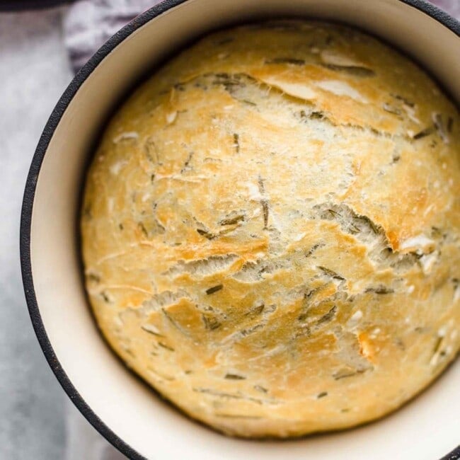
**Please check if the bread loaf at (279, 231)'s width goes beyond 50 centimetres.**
No

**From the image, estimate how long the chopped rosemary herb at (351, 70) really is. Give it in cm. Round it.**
3 centimetres

